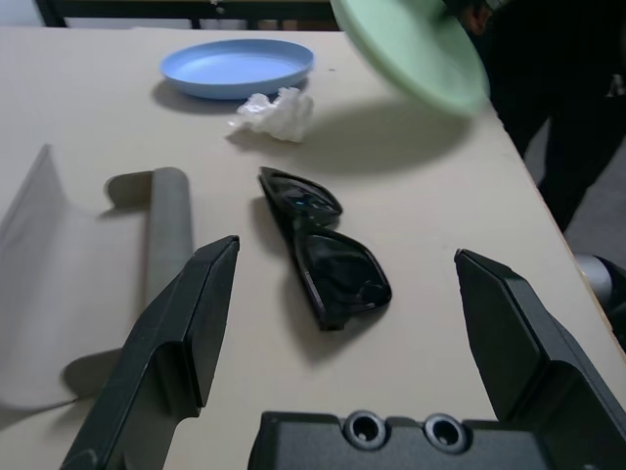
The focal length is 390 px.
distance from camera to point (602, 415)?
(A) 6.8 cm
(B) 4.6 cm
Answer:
A
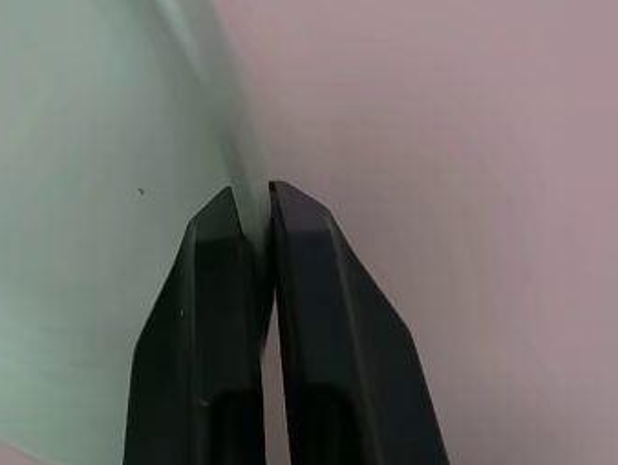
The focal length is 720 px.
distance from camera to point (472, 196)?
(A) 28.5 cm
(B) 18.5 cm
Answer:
B
